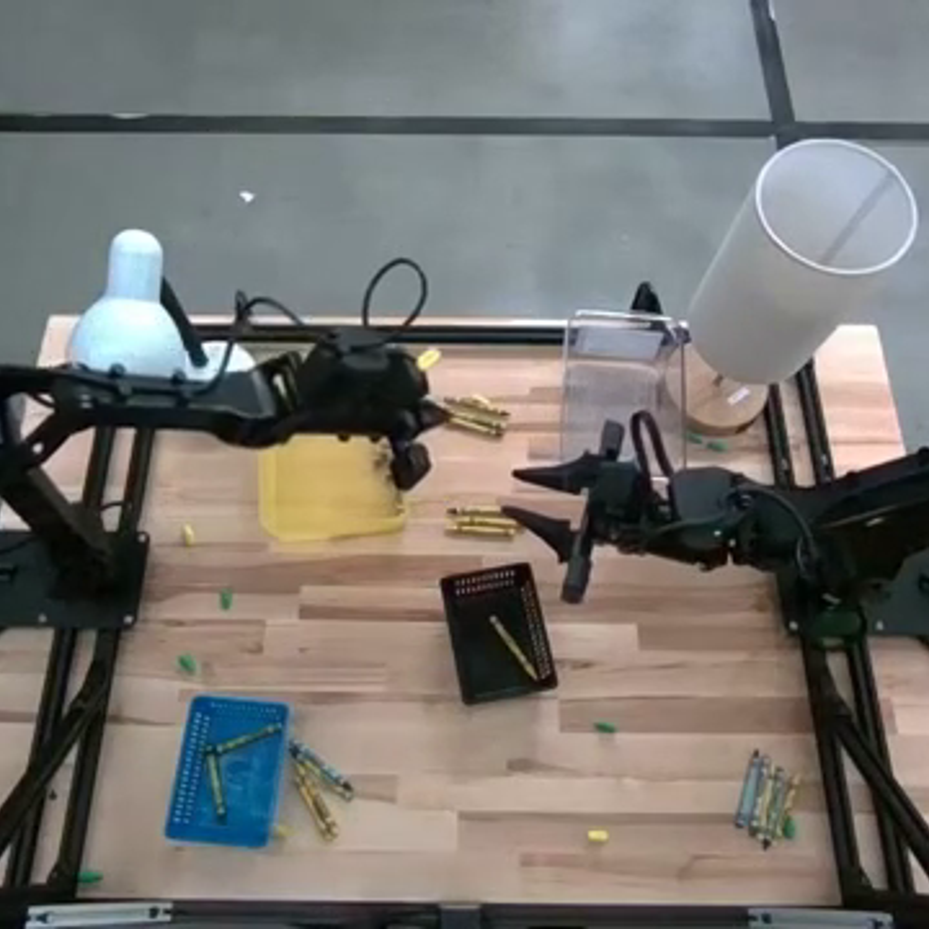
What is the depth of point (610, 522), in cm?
73.3
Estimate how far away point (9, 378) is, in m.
0.715
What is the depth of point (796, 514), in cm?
75.6
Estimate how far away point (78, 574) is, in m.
0.915
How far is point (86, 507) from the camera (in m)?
0.917
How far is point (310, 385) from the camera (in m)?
0.839
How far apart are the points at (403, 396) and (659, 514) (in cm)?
29.4
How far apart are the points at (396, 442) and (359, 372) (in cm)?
13.0
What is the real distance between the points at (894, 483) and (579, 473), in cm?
27.5
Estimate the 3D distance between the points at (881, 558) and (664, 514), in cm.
27.6
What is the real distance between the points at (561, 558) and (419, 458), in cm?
19.5
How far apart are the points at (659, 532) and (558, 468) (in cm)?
11.7
